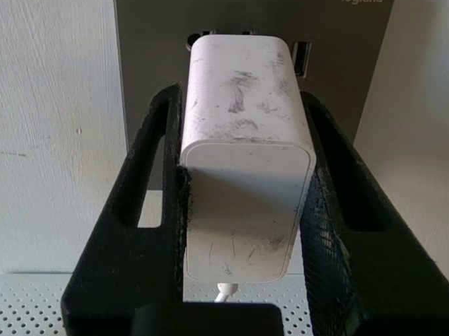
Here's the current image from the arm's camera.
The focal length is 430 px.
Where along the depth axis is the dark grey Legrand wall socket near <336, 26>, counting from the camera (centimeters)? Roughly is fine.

14 cm

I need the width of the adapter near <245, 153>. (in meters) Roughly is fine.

0.03 m

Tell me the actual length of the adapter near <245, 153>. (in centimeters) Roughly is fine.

7 cm

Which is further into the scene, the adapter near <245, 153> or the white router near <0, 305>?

the white router

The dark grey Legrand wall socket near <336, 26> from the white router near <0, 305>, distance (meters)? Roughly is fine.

0.19 m

